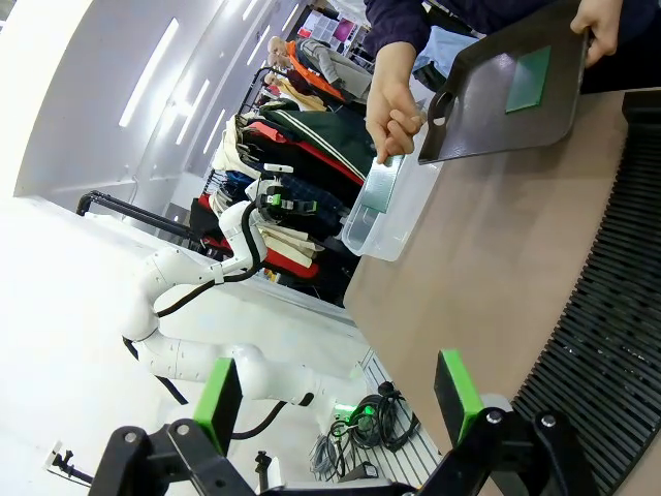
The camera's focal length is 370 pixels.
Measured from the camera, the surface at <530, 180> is 535 mm away.
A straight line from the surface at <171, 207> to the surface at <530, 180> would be 6193 mm long.
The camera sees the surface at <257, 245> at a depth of 936 mm.
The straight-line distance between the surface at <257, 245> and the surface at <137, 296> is 340 mm.
